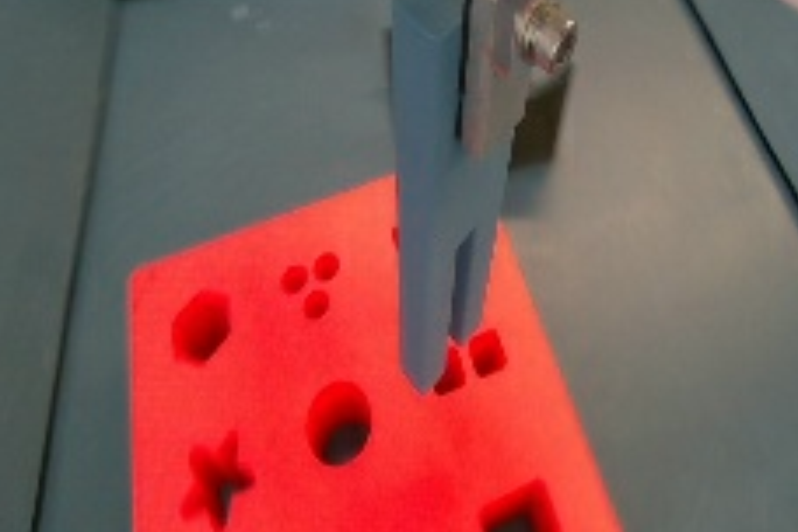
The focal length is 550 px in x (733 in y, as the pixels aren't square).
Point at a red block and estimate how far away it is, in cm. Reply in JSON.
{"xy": [264, 355], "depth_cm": 31.2}
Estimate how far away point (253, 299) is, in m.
0.329
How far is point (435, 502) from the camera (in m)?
0.276
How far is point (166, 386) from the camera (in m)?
0.304
